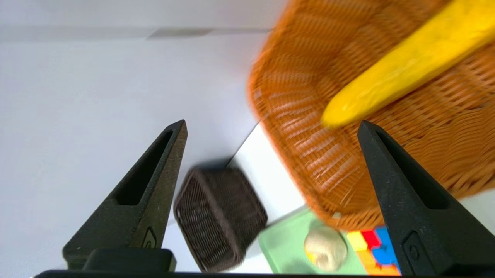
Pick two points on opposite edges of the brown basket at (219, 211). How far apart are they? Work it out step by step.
Real size ≈ 18.0 cm
Edge pixels: (196, 168), (242, 259)
Size in pixels = √((242 - 196)² + (259 - 168)²) = 102 px
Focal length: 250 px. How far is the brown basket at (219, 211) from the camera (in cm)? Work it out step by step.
Distance = focal length × real size / size in pixels = 250 × 18.0 / 102 = 44.1 cm
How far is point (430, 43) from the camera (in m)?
0.183
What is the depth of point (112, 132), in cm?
29.9
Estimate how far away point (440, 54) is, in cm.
18.1
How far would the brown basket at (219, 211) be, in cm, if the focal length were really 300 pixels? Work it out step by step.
Distance = focal length × real size / size in pixels = 300 × 18.0 / 102 = 52.9 cm
